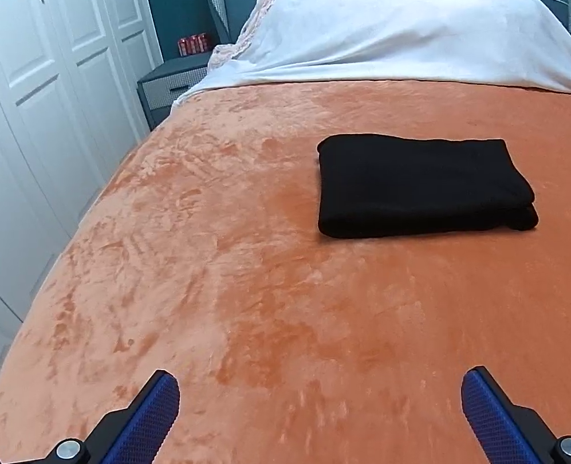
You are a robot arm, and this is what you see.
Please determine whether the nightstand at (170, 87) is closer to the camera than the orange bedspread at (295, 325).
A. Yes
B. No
B. No
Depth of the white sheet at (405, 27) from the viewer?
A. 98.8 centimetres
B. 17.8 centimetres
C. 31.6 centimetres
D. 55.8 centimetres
A. 98.8 centimetres
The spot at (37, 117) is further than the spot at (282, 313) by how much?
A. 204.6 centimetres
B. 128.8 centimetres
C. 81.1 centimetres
C. 81.1 centimetres
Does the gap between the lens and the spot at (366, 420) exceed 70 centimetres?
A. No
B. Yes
A. No
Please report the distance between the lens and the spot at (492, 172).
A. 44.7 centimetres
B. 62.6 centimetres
A. 44.7 centimetres
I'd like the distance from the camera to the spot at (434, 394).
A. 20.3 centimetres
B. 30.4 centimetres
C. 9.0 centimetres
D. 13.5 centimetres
B. 30.4 centimetres
